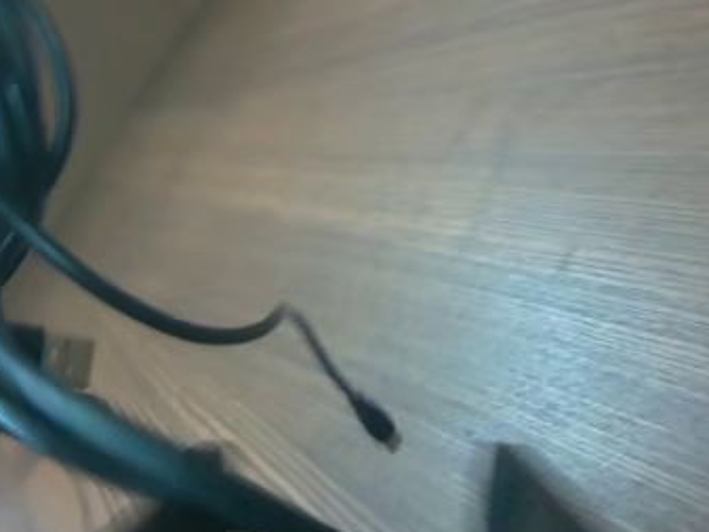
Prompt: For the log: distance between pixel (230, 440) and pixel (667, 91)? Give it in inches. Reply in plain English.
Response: About 11.3 in, straight-line.

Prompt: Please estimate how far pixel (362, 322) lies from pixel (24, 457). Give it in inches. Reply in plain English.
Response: That's roughly 14.8 in.

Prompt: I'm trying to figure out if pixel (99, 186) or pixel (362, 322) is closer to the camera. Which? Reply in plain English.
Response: It's pixel (362, 322).

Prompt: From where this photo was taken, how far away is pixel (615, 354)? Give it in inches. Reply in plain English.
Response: Somewhere near 9.9 in.

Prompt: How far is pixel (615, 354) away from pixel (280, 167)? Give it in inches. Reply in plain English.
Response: Estimated: 12.3 in.

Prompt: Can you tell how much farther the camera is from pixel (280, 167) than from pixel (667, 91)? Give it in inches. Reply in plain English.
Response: by 8.5 in

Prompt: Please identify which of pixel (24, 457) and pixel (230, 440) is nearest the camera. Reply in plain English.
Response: Pixel (230, 440) sits closer.

